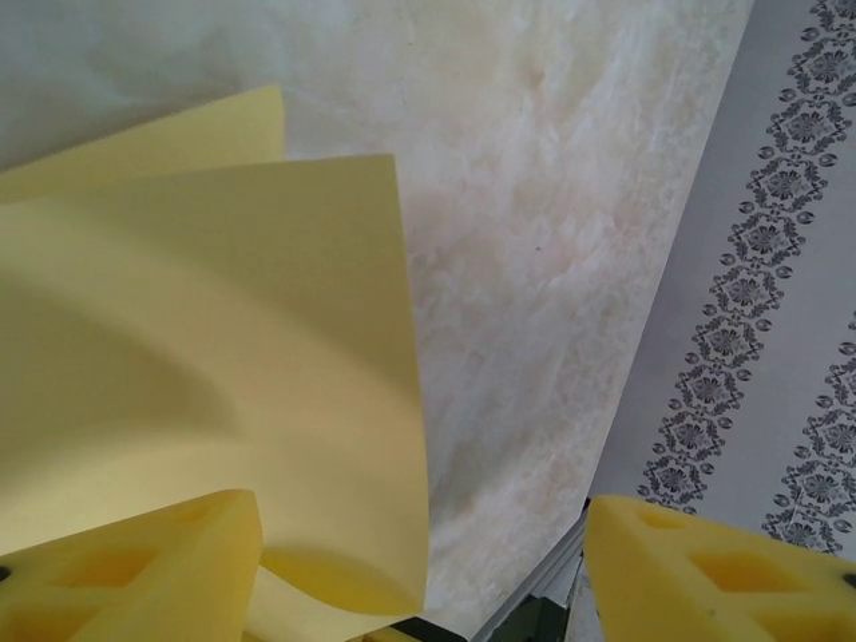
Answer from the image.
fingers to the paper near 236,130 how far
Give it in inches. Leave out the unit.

3.4

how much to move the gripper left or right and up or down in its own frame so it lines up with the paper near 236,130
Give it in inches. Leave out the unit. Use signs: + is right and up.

[-1.6, 2.4]

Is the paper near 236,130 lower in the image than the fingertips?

no

